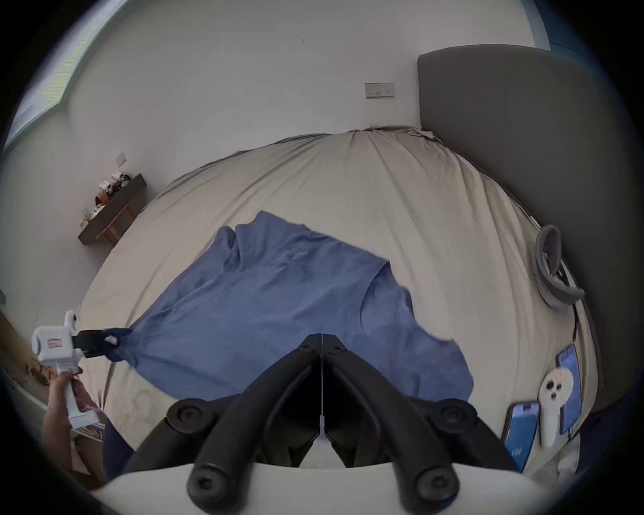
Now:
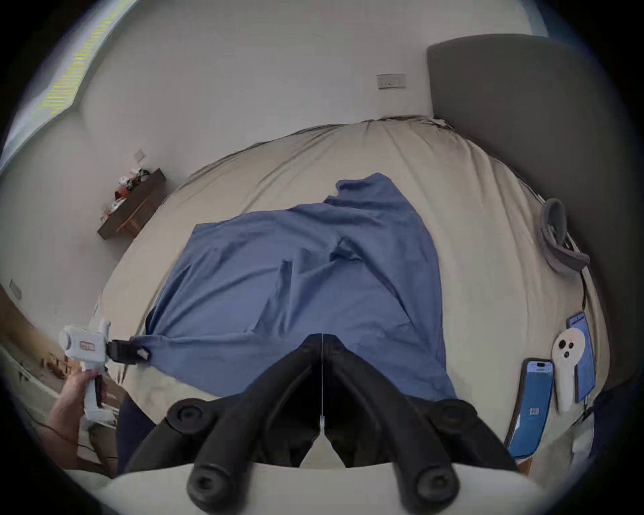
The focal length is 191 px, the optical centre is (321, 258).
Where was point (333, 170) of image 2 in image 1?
[317, 183]
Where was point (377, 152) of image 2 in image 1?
[362, 166]
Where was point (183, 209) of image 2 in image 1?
[162, 219]
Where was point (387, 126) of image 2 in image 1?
[373, 137]
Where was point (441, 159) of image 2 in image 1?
[430, 174]
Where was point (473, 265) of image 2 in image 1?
[463, 296]
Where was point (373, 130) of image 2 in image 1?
[358, 141]
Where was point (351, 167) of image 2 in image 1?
[334, 182]
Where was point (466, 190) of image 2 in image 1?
[456, 211]
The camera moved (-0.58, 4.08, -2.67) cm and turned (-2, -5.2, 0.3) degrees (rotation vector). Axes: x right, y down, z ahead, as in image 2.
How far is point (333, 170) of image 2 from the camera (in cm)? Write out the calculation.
Match in image 1: (317, 183)
Lens distortion: small
With the camera's turn undone = (317, 183) rotated by (2, 5.2, -0.3) degrees = (334, 175)
Shift in y = 175 − 170 = 5 px, too small to triangulate
Depth by eye ≈ 57.7 cm
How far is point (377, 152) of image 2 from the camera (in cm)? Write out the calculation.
Match in image 1: (362, 166)
Lens distortion: too large to triangulate
Depth by eye ≈ 60.7 cm
